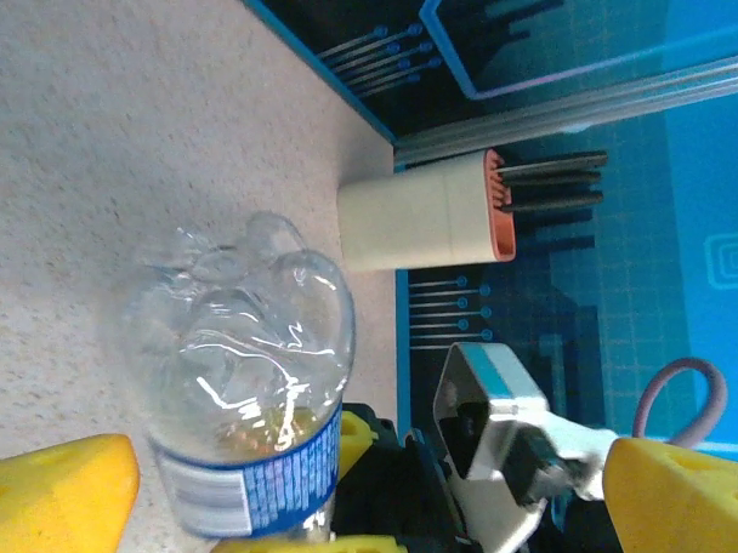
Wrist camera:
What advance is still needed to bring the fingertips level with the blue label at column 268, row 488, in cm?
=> 2.3 cm
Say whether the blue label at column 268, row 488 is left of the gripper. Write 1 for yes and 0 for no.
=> 1
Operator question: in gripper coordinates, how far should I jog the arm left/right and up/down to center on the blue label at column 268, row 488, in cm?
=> left 2.7 cm, down 3.5 cm
